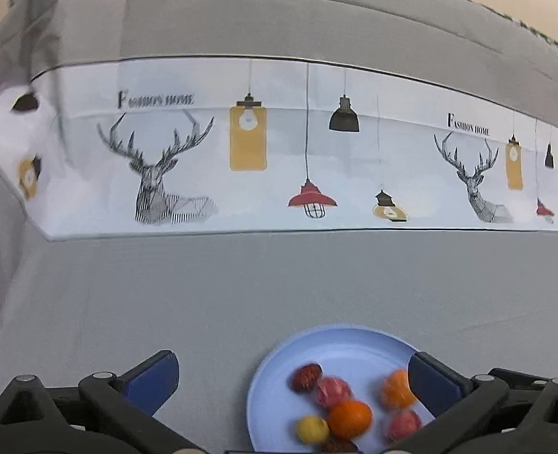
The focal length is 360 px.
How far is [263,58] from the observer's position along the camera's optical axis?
0.561 m

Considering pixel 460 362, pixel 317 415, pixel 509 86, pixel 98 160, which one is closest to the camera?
pixel 317 415

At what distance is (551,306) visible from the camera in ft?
1.448

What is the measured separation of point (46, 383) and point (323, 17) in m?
0.673

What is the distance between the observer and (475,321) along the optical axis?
405mm

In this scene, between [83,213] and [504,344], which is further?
[83,213]

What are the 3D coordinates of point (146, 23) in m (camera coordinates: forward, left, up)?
(0.495, 0.223, 0.347)

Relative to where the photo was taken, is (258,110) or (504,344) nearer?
(504,344)

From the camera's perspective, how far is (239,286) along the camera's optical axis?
1.375 ft

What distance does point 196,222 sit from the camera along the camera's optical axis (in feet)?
1.676

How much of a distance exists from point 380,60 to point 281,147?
259mm

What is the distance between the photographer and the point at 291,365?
1.055ft

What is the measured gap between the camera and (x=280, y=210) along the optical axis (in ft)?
1.822

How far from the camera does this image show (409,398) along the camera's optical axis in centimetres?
27.8

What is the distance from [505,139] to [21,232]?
95.0 cm

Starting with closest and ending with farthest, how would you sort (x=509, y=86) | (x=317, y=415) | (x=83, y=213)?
(x=317, y=415), (x=83, y=213), (x=509, y=86)

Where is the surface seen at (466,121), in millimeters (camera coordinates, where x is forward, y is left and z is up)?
(663, -395, 237)

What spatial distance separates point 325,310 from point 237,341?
112 millimetres

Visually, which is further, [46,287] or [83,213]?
[83,213]

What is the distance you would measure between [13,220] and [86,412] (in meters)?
0.416

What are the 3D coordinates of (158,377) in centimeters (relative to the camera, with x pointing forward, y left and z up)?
(11.7, 4.5, -5.4)

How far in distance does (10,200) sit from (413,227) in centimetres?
61.6

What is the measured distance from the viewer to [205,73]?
1.798ft
